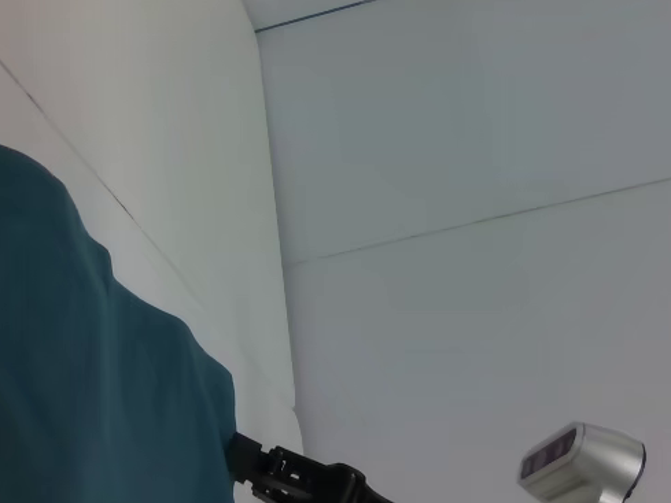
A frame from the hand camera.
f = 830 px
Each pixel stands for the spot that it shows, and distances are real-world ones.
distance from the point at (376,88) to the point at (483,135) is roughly 168 millimetres
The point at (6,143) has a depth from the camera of 402 millimetres.
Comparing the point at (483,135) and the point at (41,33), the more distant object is the point at (483,135).
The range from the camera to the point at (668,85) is 1023 millimetres.
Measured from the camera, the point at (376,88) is 1128 millimetres away.
